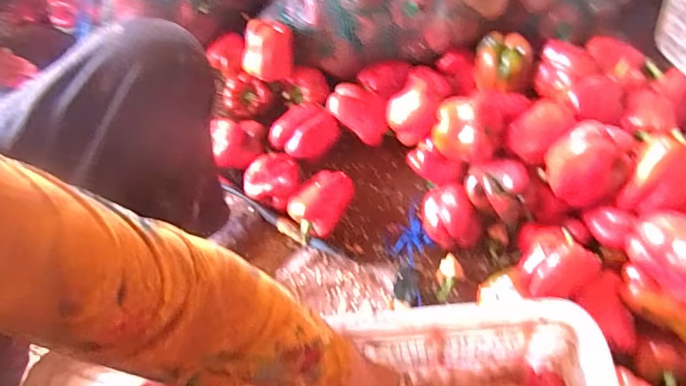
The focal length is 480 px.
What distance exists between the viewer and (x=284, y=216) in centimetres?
80.6

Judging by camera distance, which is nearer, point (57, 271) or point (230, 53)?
point (57, 271)

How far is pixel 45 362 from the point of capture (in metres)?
0.469

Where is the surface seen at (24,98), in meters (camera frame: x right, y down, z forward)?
(-0.256, -0.077, 0.407)

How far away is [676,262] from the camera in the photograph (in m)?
0.574

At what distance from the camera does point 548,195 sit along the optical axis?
0.726 m

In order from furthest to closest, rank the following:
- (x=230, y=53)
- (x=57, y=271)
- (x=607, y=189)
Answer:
(x=230, y=53) → (x=607, y=189) → (x=57, y=271)

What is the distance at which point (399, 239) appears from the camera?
2.619ft

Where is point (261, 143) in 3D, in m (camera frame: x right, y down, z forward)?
(-0.142, -0.088, 0.865)

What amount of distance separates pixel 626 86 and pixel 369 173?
45.8 cm

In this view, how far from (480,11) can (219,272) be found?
2.427 ft

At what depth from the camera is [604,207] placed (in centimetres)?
68.8

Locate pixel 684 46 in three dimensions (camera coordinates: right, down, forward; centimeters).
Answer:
(59.6, -25.6, 79.7)

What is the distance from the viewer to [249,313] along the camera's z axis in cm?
33.1

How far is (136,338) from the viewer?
28.7 centimetres

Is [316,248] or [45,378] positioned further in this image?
[316,248]

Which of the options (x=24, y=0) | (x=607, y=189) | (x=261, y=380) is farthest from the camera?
(x=24, y=0)

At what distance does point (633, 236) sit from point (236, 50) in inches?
28.32

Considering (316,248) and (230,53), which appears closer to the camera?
(316,248)

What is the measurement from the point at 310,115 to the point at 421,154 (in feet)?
0.676

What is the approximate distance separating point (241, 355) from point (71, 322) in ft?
0.382

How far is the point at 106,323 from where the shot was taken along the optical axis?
267mm

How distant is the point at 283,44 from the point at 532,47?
1.457 ft
